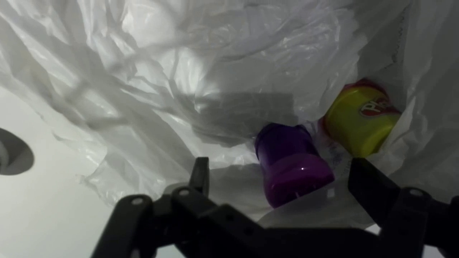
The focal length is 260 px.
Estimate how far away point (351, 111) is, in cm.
17.2
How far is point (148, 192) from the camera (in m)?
0.220
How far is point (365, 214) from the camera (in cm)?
14.6
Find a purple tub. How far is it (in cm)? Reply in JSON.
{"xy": [291, 164], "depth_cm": 15.6}
